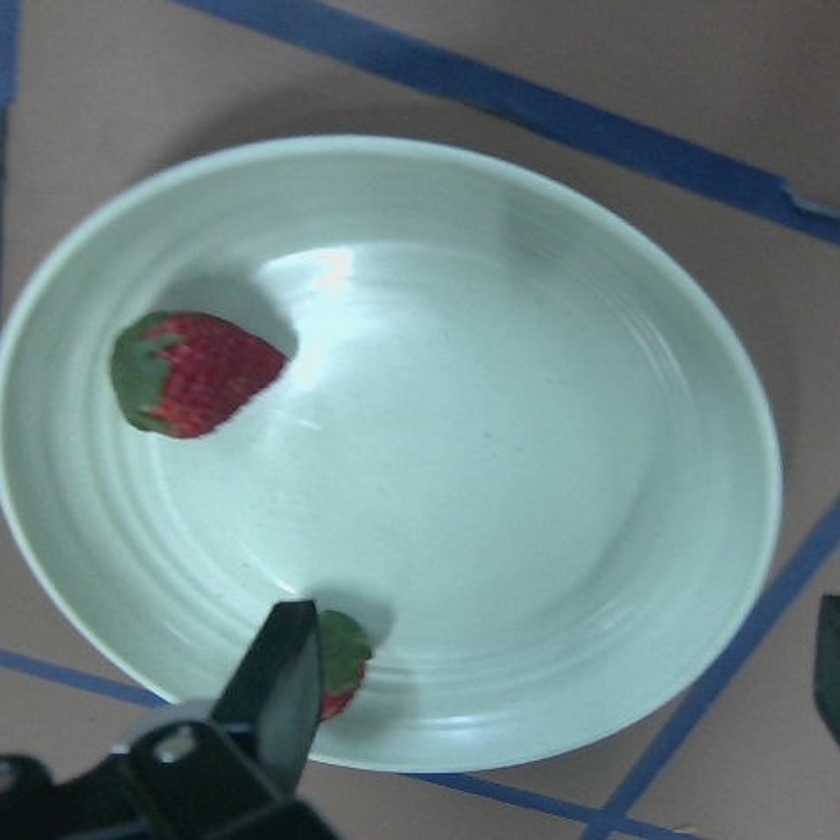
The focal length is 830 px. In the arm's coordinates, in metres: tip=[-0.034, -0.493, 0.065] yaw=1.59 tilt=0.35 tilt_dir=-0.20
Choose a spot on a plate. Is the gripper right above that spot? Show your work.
Plate: at (505, 459)
Where the gripper would land: (574, 432)
Offset right in the picture ≈ -0.018 m
Offset up in the picture ≈ -0.010 m
Picture right, in the arm's axes = (cos(yaw), sin(yaw)) = (cos(1.59), sin(1.59)) = (-0.019, 1.000)
Picture up, in the arm's axes = (-sin(yaw), cos(yaw)) = (-1.000, -0.019)
Move = offset right × picture right + offset up × picture up = -0.018 × (-0.019, 1.000) + (-0.010) × (-1.000, -0.019) = (0.010, -0.018) m
New position = tip + move = (-0.034, -0.493) + (0.010, -0.018) = (-0.024, -0.511) m
Length of the move = √(0.010² + (-0.018)²) = 0.021 m
Lined up (within 0.02 m)? 0.021 ≥ 0.02, so no
